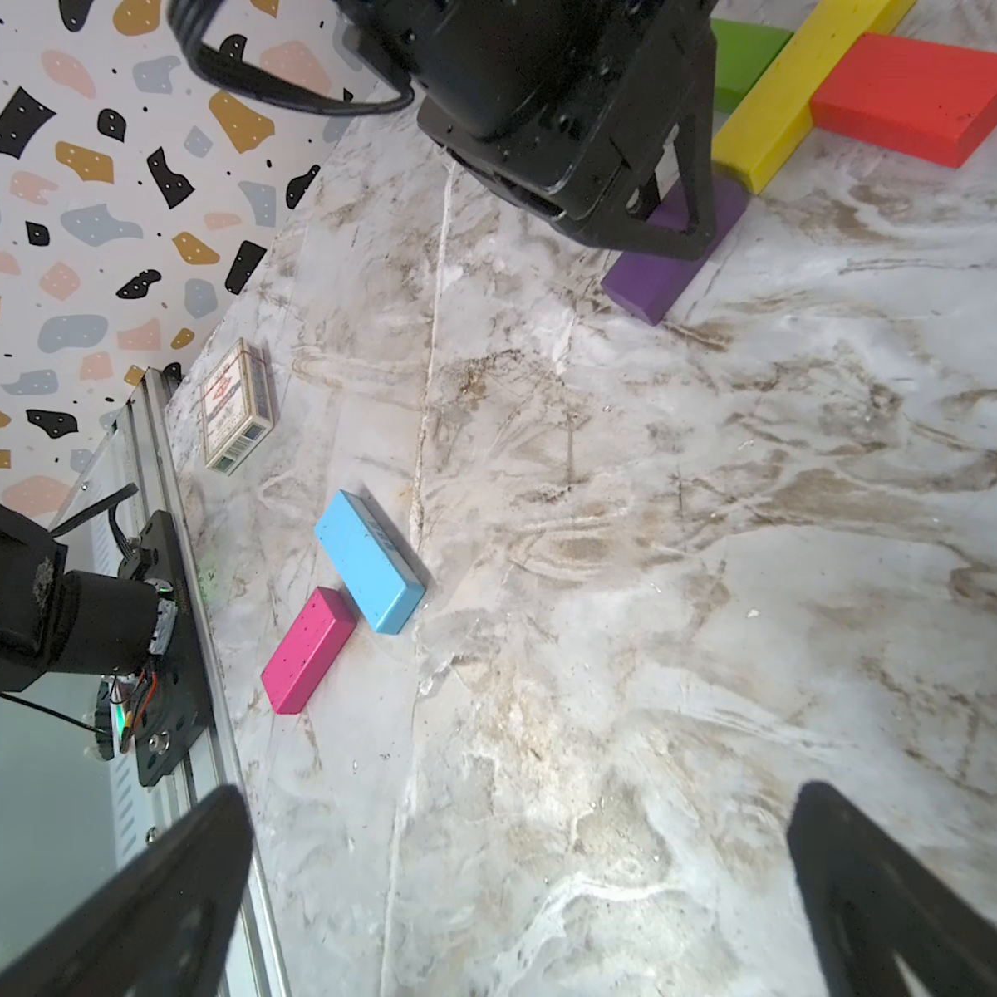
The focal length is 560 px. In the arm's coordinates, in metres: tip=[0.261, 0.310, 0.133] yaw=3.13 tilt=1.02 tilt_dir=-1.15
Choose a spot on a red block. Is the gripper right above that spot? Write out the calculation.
Red block: at (909, 95)
Where the gripper would land: (724, 791)
Gap right in the picture ≈ 0.102 m
Gap up in the picture ≈ 0.212 m
Picture right, in the arm's axes = (cos(yaw), sin(yaw)) = (cos(3.13), sin(3.13)) = (-1.000, 0.012)
Picture up, in the arm's axes = (-sin(yaw), cos(yaw)) = (-0.012, -1.000)
Move = gap right · picture right + gap up · picture up = 0.102 · (-1.000, 0.012) + 0.212 · (-0.012, -1.000) = (-0.105, -0.211) m
New position = tip + move = (0.261, 0.310) + (-0.105, -0.211) = (0.156, 0.099) m
Distance to move = √((-0.105)² + (-0.211)²) = 0.236 m
Lined up (within 0.02 m)? 0.236 ≥ 0.02, so no
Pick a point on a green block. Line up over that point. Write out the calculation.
Green block: at (748, 43)
Where the gripper would land: (724, 791)
Gap right in the picture ≈ 0.057 m
Gap up in the picture ≈ 0.281 m
Picture right, in the arm's axes = (cos(yaw), sin(yaw)) = (cos(3.13), sin(3.13)) = (-1.000, 0.012)
Picture up, in the arm's axes = (-sin(yaw), cos(yaw)) = (-0.012, -1.000)
Move = gap right · picture right + gap up · picture up = 0.057 · (-1.000, 0.012) + 0.281 · (-0.012, -1.000) = (-0.060, -0.280) m
New position = tip + move = (0.261, 0.310) + (-0.060, -0.280) = (0.201, 0.030) m
Distance to move = √((-0.060)² + (-0.280)²) = 0.286 m
Lined up before moving (within 0.02 m)? 0.286 ≥ 0.02, so no
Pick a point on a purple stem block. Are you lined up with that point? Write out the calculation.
Purple stem block: at (643, 282)
Where the gripper would land: (724, 791)
Gap right in the picture ≈ -0.002 m
Gap up in the picture ≈ 0.185 m
Picture right, in the arm's axes = (cos(yaw), sin(yaw)) = (cos(3.13), sin(3.13)) = (-1.000, 0.012)
Picture up, in the arm's axes = (-sin(yaw), cos(yaw)) = (-0.012, -1.000)
Move = gap right · picture right + gap up · picture up = -0.002 · (-1.000, 0.012) + 0.185 · (-0.012, -1.000) = (0.000, -0.185) m
New position = tip + move = (0.261, 0.310) + (0.000, -0.185) = (0.261, 0.125) m
Distance to move = √(0.000² + (-0.185)²) = 0.185 m
Lined up (within 0.02 m)? 0.185 ≥ 0.02, so no
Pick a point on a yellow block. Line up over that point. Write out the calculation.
Yellow block: at (764, 130)
Where the gripper would land: (724, 791)
Gap right in the picture ≈ 0.055 m
Gap up in the picture ≈ 0.230 m
Picture right, in the arm's axes = (cos(yaw), sin(yaw)) = (cos(3.13), sin(3.13)) = (-1.000, 0.012)
Picture up, in the arm's axes = (-sin(yaw), cos(yaw)) = (-0.012, -1.000)
Move = gap right · picture right + gap up · picture up = 0.055 · (-1.000, 0.012) + 0.230 · (-0.012, -1.000) = (-0.058, -0.229) m
New position = tip + move = (0.261, 0.310) + (-0.058, -0.229) = (0.203, 0.081) m
Distance to move = √((-0.058)² + (-0.229)²) = 0.236 m
Lined up before moving (within 0.02 m)? 0.236 ≥ 0.02, so no
